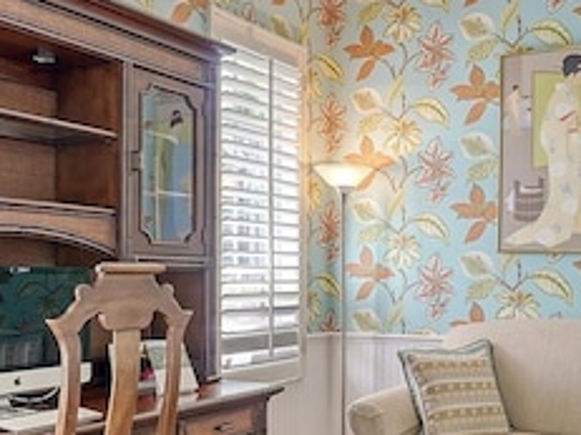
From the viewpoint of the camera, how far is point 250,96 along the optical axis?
13.5 feet

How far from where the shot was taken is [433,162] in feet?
13.9

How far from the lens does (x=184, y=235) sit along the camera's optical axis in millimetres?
3375

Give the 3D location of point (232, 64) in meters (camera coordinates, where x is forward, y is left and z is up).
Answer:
(4.04, 0.25, 0.73)

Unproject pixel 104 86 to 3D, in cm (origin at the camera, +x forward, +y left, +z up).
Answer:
(320, 66, 47)

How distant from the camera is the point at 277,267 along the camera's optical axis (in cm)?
422

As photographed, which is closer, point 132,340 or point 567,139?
point 132,340

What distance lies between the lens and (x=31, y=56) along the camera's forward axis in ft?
10.3

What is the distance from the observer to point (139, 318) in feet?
7.59

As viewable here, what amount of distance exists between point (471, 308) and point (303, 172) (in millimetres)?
1199

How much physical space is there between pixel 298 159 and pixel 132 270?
2185 mm

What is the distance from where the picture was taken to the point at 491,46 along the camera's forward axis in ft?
13.4

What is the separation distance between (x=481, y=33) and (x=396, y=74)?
54 centimetres

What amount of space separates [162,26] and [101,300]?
4.64 ft

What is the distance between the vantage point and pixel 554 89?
382 cm

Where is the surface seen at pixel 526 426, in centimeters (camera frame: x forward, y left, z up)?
(348, -110, -98)

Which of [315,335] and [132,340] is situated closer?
[132,340]

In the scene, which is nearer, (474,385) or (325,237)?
(474,385)

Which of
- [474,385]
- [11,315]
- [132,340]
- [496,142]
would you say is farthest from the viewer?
[496,142]

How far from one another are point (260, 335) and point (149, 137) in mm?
1282

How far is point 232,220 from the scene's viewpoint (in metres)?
3.97

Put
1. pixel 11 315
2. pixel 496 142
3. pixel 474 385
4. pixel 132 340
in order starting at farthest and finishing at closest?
pixel 496 142, pixel 474 385, pixel 11 315, pixel 132 340

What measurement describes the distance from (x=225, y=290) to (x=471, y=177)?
139 cm
